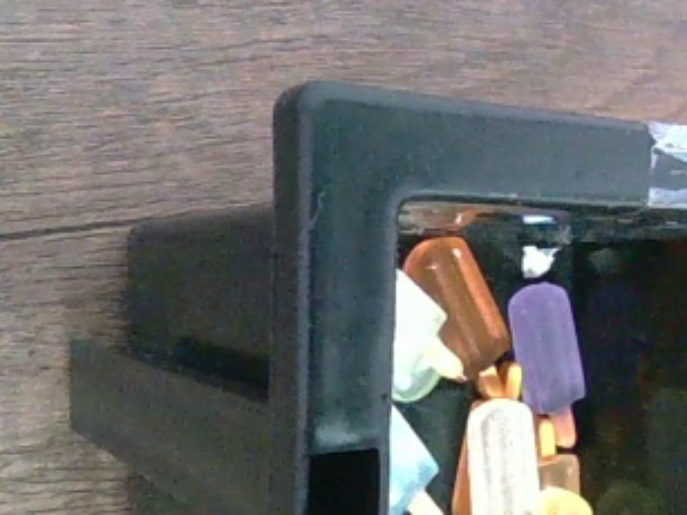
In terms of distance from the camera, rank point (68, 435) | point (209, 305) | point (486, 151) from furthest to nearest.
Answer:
point (68, 435) > point (209, 305) > point (486, 151)

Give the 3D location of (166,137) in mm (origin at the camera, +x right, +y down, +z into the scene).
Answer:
(-30, -20, 149)

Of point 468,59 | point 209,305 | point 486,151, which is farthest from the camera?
point 468,59

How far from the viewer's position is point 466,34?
7.23 inches

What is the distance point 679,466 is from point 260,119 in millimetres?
105

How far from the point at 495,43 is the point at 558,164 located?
10.7 centimetres

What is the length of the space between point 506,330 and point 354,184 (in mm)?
104

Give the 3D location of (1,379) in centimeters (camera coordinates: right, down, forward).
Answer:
(-5.3, 1.9, 13.5)

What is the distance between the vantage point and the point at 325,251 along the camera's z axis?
0.246 feet

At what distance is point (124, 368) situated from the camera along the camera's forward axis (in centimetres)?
12.2

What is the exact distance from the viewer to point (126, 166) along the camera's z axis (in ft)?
0.477

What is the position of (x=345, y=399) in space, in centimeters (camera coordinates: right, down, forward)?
(0.0, 1.2, 7.6)

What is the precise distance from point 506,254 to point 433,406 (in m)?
0.034

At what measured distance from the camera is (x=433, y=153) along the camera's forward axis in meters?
0.081

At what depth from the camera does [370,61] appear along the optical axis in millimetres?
171

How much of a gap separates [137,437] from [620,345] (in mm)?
106

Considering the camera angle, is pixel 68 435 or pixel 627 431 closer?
pixel 68 435

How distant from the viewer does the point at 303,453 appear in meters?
0.075

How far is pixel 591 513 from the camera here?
186 mm

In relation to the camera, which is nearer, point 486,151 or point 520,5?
point 486,151

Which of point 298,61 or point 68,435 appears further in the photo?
point 298,61

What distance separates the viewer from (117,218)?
14.5 cm
